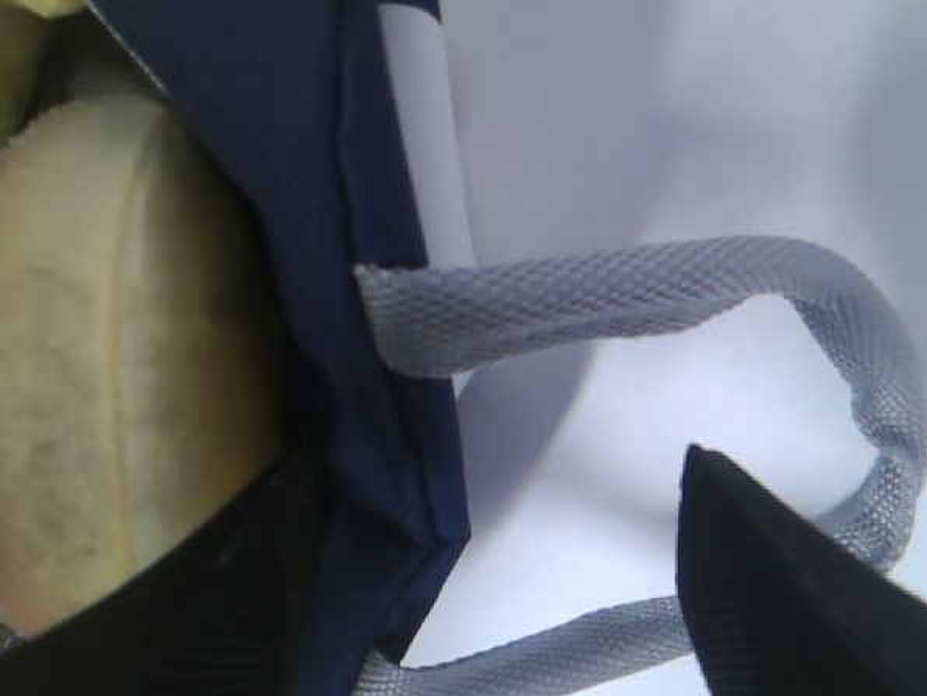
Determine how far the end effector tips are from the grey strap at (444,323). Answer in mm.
30 millimetres

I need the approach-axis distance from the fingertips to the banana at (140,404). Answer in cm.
2 centimetres

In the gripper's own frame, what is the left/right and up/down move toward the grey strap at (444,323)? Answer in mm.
left 7 millimetres / up 28 millimetres

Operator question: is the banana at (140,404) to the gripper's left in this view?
yep

